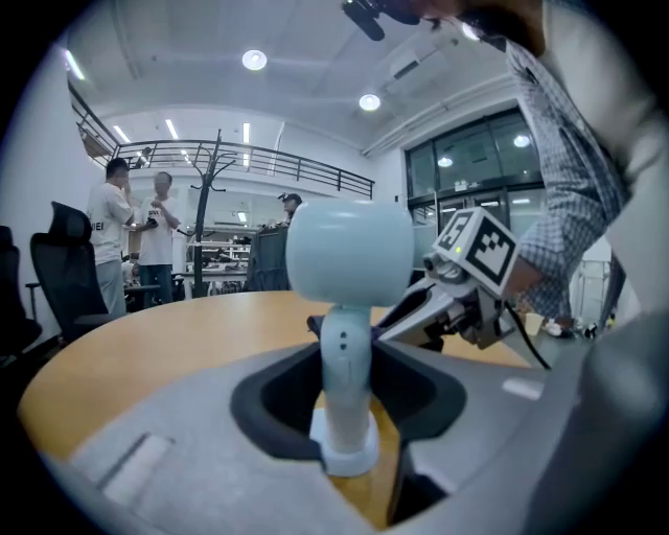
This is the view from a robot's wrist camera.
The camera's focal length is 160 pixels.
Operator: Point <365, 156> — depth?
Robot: Approximately 167.4 inches.
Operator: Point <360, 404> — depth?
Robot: Approximately 3.6 inches.
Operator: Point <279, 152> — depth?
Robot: Approximately 117.4 inches.
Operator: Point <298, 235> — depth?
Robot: Approximately 3.3 inches.
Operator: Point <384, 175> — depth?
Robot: Approximately 159.9 inches.
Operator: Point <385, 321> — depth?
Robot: Approximately 8.2 inches.
